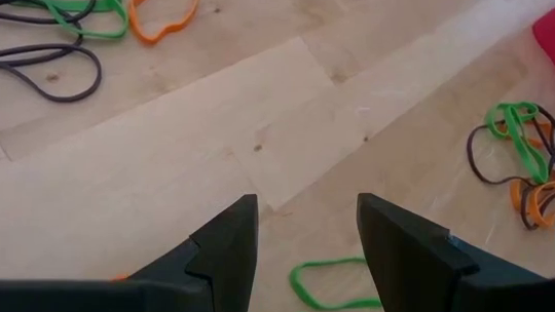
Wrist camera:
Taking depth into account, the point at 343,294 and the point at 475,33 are 308 mm apart.
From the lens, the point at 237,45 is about 226 mm away.
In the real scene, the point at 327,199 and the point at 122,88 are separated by 140 mm, point to point.
